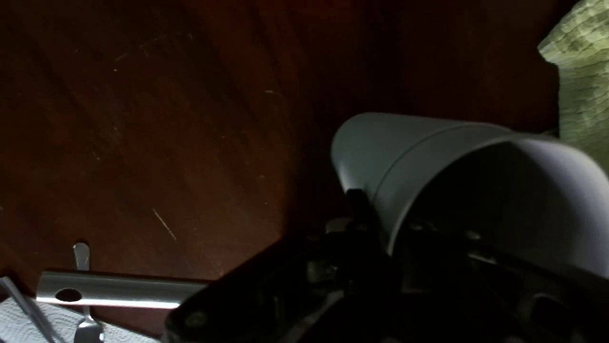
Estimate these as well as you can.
How long would a straight line from the spot at pixel x=515, y=223 to the spot at pixel x=177, y=65 be in millimetres? Digits only.
=> 270
How distant is the spot at pixel x=42, y=218 from the spot at pixel x=548, y=86 in millimetres? Digits only.
=> 486
Relative to the camera, is the spot at pixel x=515, y=223 nearer than the spot at pixel x=548, y=86? (Y/N)
=> Y
Tell me how far into the scene the spot at pixel x=88, y=327 sits, measured from the camera. Report lengths in millimetres. Digits only.
=> 362
Report the depth value at the spot at pixel x=221, y=206. Report lengths in millimetres. Digits only.
=> 336
From this vantage point, how far off is the spot at pixel x=590, y=49 in millimetres? Digits only.
=> 300
How far from the camera would you say the spot at pixel x=42, y=218 is in millimetres? Digits only.
=> 325
